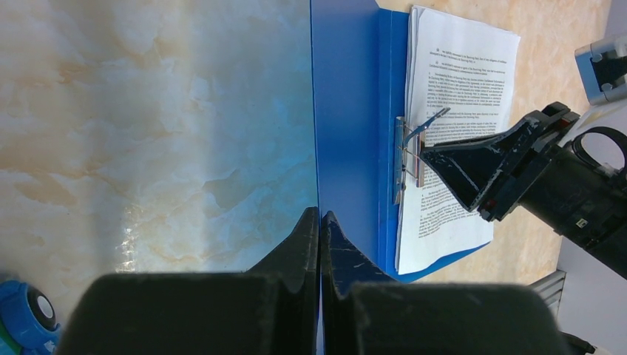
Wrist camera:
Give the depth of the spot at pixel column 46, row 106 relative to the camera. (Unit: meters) 0.183 m
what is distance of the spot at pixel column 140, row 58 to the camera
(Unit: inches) 8.0 in
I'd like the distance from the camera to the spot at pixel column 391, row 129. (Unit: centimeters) 33.9 cm
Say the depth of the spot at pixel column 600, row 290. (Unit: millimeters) 721 mm
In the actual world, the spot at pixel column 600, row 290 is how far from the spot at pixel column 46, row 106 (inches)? 39.8 in
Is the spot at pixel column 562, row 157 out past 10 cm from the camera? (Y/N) Y
